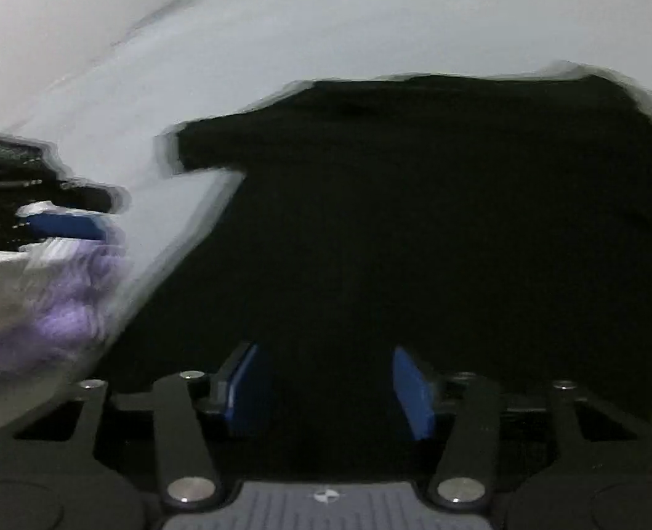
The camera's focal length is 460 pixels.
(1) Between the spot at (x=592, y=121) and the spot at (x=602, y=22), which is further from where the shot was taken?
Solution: the spot at (x=602, y=22)
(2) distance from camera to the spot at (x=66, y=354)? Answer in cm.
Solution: 28.1 cm
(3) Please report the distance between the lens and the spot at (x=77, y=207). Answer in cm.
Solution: 24.0 cm
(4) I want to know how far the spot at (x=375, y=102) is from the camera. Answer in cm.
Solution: 39.2 cm
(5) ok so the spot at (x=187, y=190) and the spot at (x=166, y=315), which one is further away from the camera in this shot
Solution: the spot at (x=187, y=190)
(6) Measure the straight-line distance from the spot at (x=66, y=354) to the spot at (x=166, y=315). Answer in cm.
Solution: 8.4 cm
